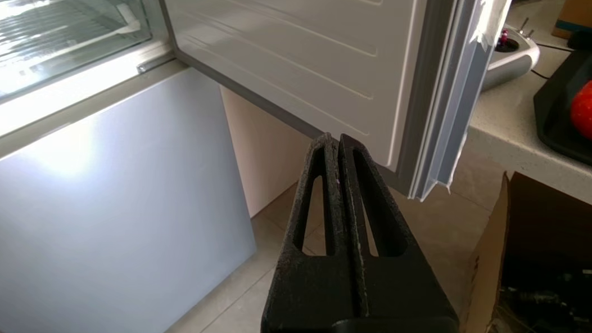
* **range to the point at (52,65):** 0.655 m
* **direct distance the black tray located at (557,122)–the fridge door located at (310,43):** 0.359 m
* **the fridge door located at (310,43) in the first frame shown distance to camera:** 0.433 m
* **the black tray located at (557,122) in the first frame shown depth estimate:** 0.486 m
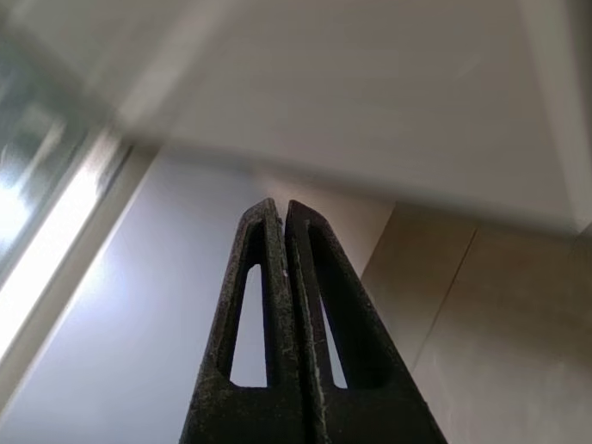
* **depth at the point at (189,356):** 0.817 m
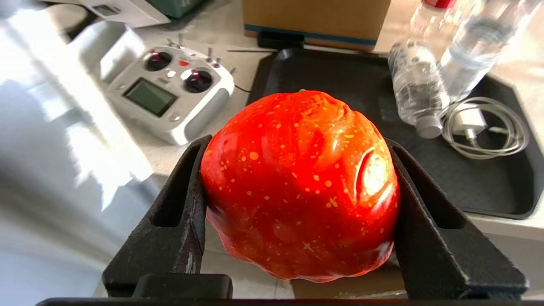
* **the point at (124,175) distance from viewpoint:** 0.220 m
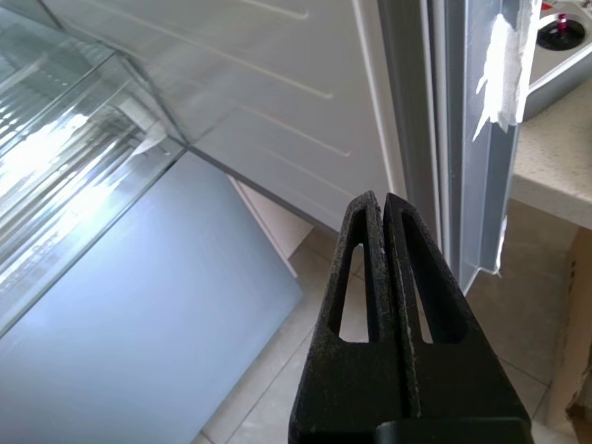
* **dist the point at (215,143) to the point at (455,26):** 0.380 m
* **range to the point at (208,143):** 0.542 m
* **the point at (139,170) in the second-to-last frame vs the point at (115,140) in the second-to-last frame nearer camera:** the point at (115,140) in the second-to-last frame
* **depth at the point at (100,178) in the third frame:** 0.200 m
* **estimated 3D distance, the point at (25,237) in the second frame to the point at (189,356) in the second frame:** 0.298 m
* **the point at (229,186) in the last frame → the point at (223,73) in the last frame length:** 0.571 m
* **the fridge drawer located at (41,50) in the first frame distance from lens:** 0.633 m
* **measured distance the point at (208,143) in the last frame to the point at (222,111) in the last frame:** 0.127 m
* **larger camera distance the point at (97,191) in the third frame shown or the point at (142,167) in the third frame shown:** the point at (142,167) in the third frame shown
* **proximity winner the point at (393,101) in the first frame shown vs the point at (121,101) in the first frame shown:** the point at (393,101) in the first frame shown
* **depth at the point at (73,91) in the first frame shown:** 0.685 m
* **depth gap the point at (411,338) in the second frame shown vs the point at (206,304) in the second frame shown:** 0.420 m
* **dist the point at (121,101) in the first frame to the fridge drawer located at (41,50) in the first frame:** 0.150 m
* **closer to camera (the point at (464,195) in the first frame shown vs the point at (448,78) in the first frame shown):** the point at (448,78) in the first frame shown
